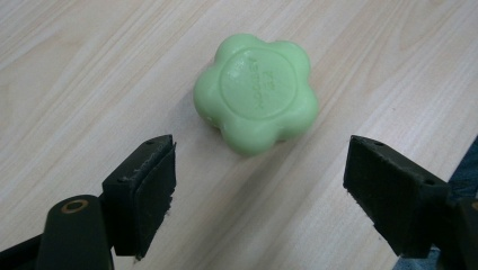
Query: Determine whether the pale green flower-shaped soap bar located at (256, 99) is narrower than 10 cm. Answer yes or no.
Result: yes
